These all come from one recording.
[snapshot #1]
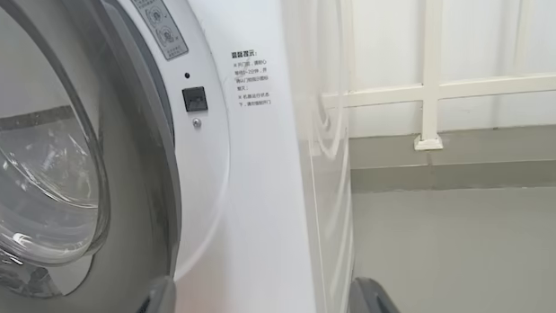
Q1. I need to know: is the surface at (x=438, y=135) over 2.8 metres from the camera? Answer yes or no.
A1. No.

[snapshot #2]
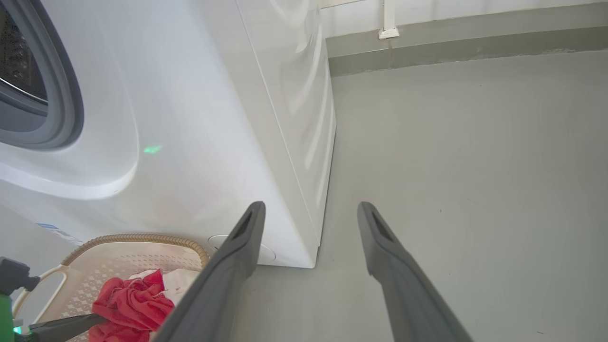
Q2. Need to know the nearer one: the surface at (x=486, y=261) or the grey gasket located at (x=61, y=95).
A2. The grey gasket located at (x=61, y=95).

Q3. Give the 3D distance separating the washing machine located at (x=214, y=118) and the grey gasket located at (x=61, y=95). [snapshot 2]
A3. 0.17 metres.

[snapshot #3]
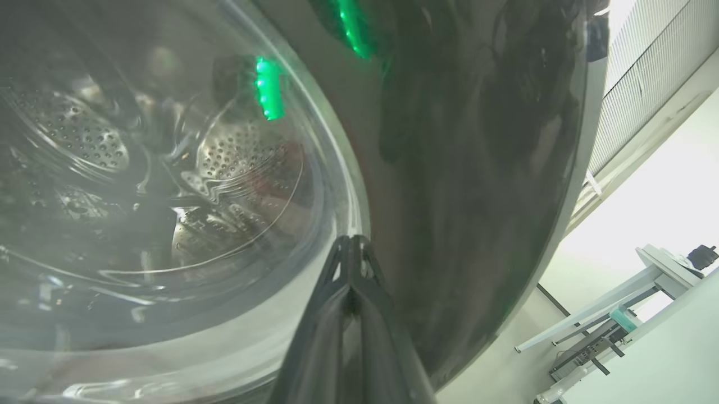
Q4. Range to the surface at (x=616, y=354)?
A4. 1.08 metres.

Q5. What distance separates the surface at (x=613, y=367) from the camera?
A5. 1.06 metres.

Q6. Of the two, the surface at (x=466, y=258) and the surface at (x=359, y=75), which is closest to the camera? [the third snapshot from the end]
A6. The surface at (x=466, y=258).

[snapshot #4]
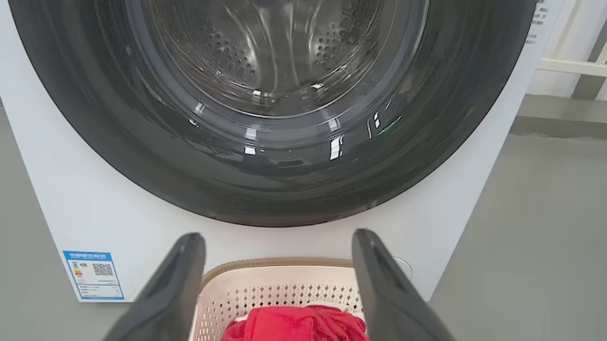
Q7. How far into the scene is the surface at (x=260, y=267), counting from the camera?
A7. 0.54 metres.

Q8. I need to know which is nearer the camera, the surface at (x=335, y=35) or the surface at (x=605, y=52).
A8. The surface at (x=335, y=35).

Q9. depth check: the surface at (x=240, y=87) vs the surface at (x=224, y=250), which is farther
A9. The surface at (x=224, y=250).

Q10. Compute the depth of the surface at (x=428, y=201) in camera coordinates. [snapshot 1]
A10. 1.20 metres.

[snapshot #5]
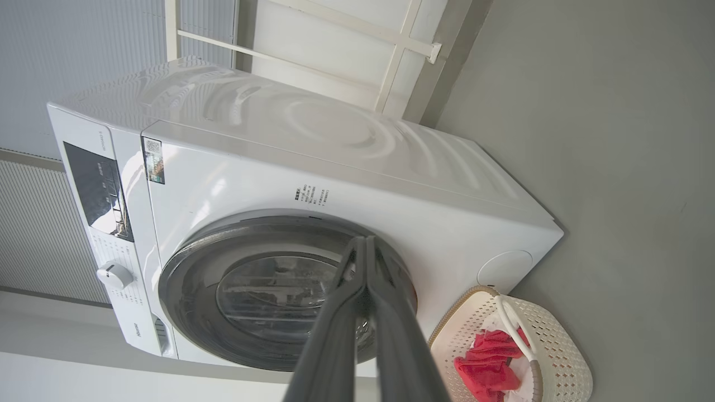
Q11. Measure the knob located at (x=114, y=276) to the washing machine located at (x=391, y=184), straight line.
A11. 0.49 metres.

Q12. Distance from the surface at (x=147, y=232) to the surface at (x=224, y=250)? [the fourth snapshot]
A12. 0.12 metres.

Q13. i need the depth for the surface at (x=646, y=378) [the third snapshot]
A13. 0.97 metres.

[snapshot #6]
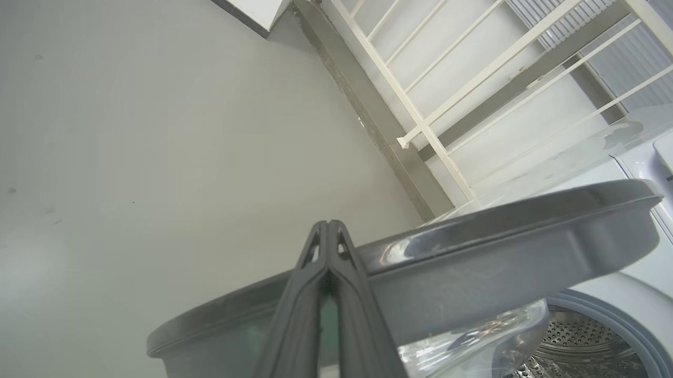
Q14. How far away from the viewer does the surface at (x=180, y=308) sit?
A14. 0.57 metres.

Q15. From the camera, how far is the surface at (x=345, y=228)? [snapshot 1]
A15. 0.76 metres.

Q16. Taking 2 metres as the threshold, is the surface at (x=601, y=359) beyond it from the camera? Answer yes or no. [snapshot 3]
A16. No.

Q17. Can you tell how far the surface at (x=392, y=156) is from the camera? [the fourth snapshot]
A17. 0.46 metres.

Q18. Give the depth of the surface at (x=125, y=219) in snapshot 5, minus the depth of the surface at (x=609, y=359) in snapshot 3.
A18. -0.67 metres.

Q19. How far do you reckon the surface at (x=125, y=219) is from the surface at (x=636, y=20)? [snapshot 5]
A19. 0.91 metres.

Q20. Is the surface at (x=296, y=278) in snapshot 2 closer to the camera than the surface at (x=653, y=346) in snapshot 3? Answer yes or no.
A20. Yes.

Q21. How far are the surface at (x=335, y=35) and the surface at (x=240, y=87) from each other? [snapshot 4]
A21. 0.13 metres.

